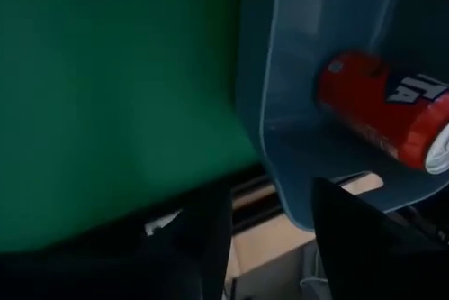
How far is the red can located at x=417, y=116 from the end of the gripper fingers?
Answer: 14.4cm in a straight line.
